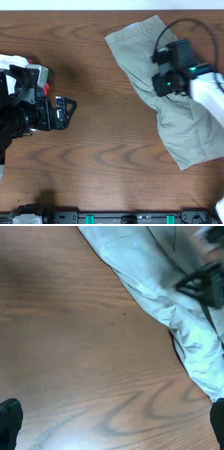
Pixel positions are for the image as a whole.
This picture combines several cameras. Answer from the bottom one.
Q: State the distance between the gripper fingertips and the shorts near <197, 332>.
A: About 40.3 cm.
